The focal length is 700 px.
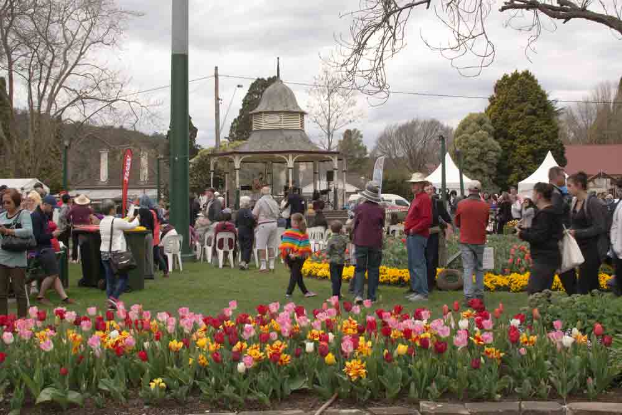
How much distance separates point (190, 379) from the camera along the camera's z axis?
503 centimetres

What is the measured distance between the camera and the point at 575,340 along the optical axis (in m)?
5.45

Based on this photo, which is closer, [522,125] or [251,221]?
[251,221]

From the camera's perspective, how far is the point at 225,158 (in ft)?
130

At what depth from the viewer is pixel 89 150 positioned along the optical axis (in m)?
49.2

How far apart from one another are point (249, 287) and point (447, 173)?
2357 cm

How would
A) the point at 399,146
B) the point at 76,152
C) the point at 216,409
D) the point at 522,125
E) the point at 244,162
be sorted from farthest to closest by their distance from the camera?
1. the point at 399,146
2. the point at 522,125
3. the point at 76,152
4. the point at 244,162
5. the point at 216,409

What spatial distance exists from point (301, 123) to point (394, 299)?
26.8 metres

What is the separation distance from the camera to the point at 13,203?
8.16m

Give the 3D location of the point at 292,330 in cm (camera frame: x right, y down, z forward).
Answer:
(-15, 99, 562)

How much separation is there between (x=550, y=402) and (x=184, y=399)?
260 centimetres

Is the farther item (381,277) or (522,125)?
(522,125)

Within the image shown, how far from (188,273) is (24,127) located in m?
24.8

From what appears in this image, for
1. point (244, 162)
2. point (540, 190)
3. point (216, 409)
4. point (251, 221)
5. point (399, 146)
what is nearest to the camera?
point (216, 409)

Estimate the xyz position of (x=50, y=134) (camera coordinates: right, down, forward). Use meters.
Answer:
(-11.75, -3.31, 31.59)

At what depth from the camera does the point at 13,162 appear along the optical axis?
108 ft

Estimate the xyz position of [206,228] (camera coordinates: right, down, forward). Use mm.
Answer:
(-2507, 509, 16844)

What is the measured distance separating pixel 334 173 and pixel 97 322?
27323 mm

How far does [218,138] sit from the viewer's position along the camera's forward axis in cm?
3922

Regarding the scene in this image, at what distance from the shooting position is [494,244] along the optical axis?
47.3ft

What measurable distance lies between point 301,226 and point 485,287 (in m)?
3.28

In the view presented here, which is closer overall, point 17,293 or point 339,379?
point 339,379

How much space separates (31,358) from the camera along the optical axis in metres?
5.29
